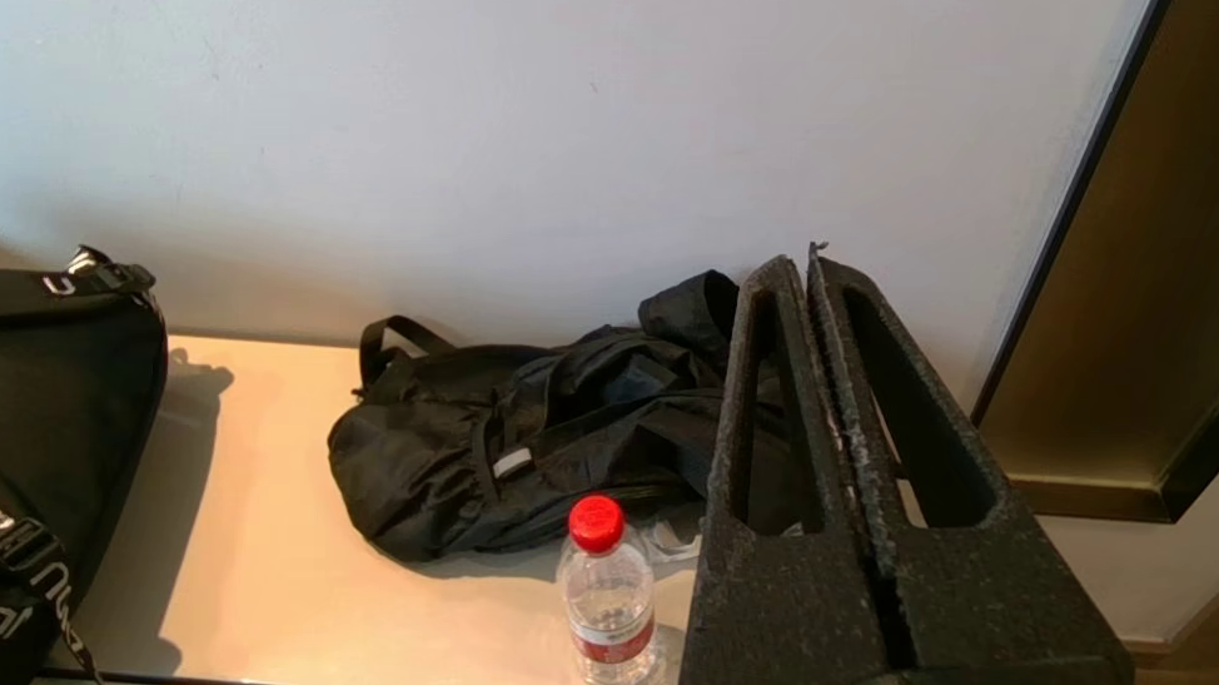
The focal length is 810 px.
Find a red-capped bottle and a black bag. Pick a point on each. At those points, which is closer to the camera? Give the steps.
Red-capped bottle: at (603, 575), depth ≈ 53.4 cm
Black bag: at (24, 350), depth ≈ 63.2 cm
Compare the depths: 53.4 < 63.2
Answer: red-capped bottle
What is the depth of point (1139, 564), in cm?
111.3
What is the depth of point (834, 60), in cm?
59.8
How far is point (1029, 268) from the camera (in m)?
0.727
